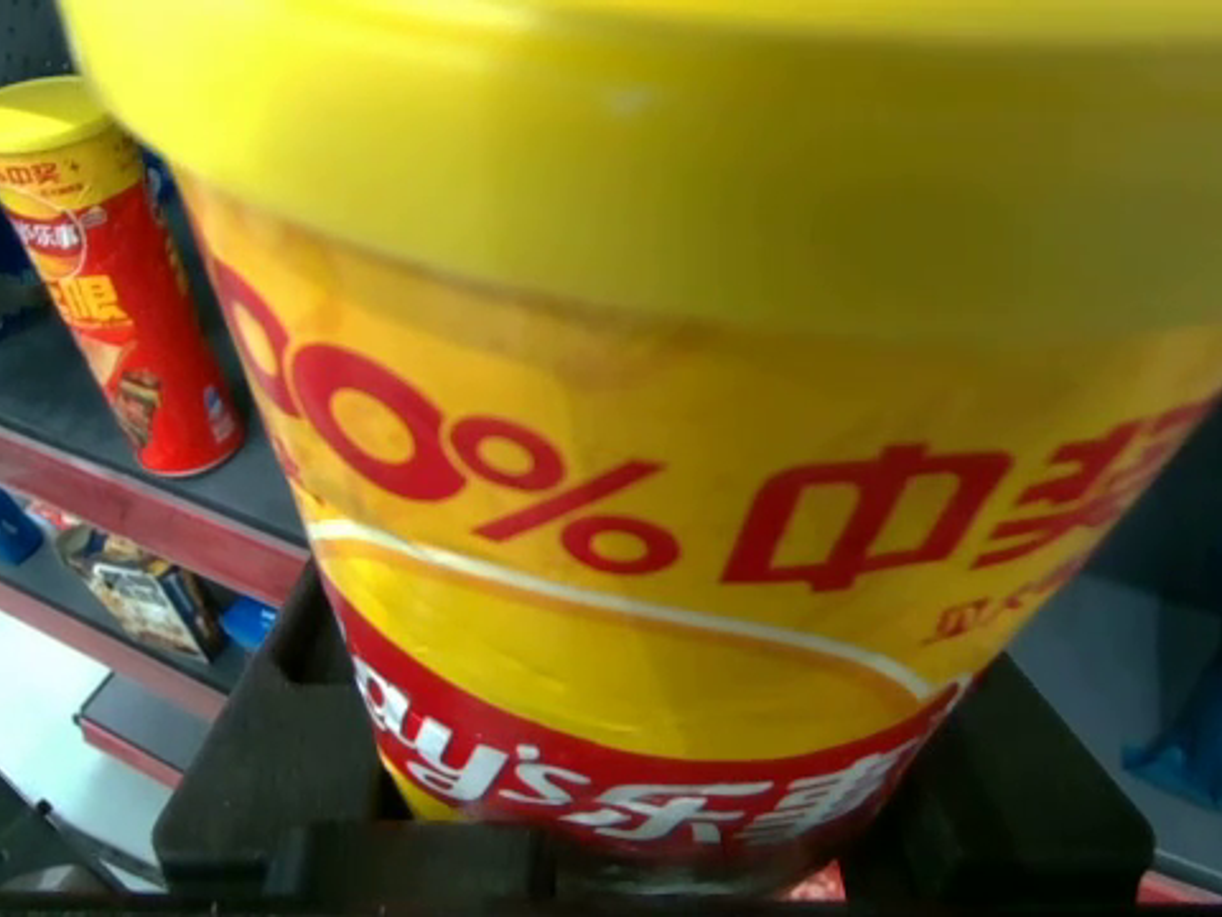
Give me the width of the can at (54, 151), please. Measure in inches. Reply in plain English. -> The span of the can at (54, 151) from edge to edge is 2.4in.
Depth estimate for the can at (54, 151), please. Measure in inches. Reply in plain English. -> The can at (54, 151) has a depth from the camera of 13.9in.
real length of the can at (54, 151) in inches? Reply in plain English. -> The actual length of the can at (54, 151) is close to 8.5in.
